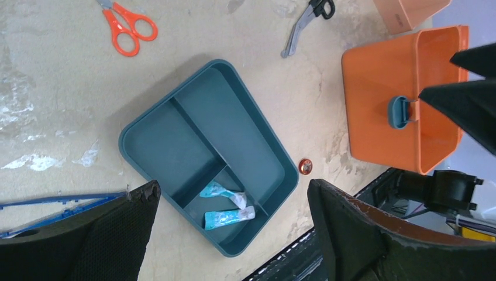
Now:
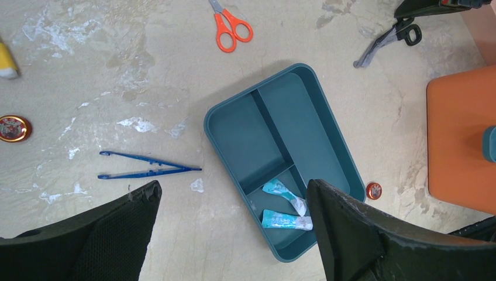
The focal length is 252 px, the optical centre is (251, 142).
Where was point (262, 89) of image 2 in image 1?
[181, 93]
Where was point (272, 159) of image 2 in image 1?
[204, 162]
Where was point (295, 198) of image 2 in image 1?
[233, 195]
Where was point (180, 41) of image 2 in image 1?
[64, 51]
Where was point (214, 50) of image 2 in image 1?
[113, 56]
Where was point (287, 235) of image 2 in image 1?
[231, 229]
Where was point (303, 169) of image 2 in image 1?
[236, 166]
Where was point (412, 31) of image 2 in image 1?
[326, 4]
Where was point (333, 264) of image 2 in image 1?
on the gripper
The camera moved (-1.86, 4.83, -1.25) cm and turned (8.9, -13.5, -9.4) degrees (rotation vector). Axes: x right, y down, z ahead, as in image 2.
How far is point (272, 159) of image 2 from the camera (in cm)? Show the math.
Match in image 1: (204, 162)
Lens distortion: small
Without the rotation = (204, 162) rotated by (-8.9, 13.5, 9.4) degrees = (258, 198)
Parallax in y = 198 - 159 = 39 px
Pixels from centre = 198 - 142 = 56 px
Depth = (focal length × move down - pixels from centre × move ahead) / parallax = (252 × 4.83 - 56 × (-1.25)) / 39 = (1217.16 - (-70)) / 39 = 1287.16 / 39 = 33.0 cm
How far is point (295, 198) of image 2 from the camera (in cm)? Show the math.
Match in image 1: (233, 195)
Lens distortion: small
Without the rotation = (233, 195) rotated by (-8.9, 13.5, 9.4) degrees = (281, 239)
Parallax in y = 239 - 198 = 41 px
Pixels from centre = 239 - 142 = 97 px
Depth = (focal length × move down - pixels from centre × move ahead) / parallax = (252 × 4.83 - 97 × (-1.25)) / 41 = (1217.16 - (-121.25)) / 41 = 1338.41 / 41 = 32.6 cm
